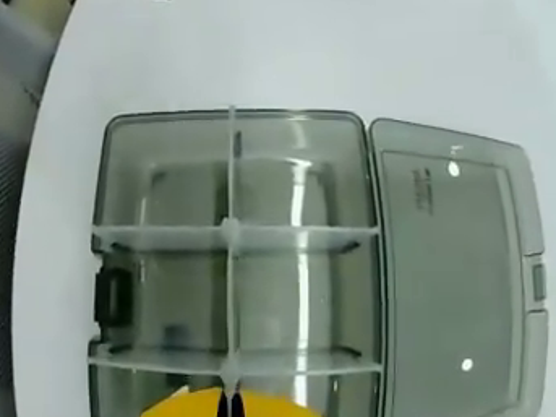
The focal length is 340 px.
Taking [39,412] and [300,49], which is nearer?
[39,412]

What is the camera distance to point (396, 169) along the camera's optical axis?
0.159m

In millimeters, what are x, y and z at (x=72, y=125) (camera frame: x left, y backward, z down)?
(129, -186, -56)

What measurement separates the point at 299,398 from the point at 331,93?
0.175 metres

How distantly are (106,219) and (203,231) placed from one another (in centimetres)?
4.5

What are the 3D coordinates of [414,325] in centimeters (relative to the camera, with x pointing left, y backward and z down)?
(-6.3, -14.0, 5.1)

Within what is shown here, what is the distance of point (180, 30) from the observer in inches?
8.36

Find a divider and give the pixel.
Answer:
(232, 249)

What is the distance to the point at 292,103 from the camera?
0.655ft

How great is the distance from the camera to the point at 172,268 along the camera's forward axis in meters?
0.167

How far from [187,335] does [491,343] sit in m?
0.160

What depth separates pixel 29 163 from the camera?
177 mm

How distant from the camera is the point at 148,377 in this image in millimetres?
149

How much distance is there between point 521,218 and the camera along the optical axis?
16.3 centimetres

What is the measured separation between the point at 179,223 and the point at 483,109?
226 mm

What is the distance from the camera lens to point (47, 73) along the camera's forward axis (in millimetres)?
208

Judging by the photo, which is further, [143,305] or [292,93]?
[292,93]

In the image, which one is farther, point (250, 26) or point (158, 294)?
point (250, 26)
